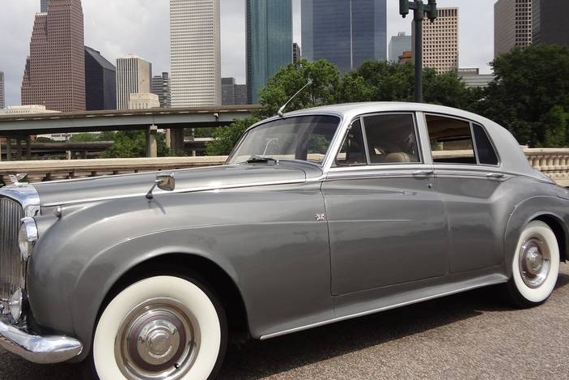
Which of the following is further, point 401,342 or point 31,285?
point 401,342

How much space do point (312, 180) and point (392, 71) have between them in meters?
60.6

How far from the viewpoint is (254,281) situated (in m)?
2.93

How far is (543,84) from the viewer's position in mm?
52550

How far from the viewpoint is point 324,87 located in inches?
2097

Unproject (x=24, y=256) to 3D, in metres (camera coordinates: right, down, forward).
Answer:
(-1.22, 0.31, 2.57)

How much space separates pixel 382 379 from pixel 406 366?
0.87 ft

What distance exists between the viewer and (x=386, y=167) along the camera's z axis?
147 inches

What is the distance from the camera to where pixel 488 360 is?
3.39m

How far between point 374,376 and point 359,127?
1.58 meters

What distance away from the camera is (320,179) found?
338cm

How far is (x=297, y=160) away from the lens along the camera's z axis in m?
3.67

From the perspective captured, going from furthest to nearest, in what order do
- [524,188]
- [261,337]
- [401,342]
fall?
[524,188], [401,342], [261,337]

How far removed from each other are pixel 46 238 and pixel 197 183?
32.9 inches

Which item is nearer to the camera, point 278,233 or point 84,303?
point 84,303

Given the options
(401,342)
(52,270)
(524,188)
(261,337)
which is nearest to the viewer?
(52,270)

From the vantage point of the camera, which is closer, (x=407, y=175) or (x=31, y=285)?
(x=31, y=285)

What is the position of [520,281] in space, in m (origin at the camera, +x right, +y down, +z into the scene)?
(1.84, 0.72, 4.45)

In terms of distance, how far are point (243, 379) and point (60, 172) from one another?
567cm

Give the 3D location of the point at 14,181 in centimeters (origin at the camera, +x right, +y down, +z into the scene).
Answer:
(-167, -5, 339)

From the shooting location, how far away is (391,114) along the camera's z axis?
3.97 meters

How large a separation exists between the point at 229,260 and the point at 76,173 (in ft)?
19.2

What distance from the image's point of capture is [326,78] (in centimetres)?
5207
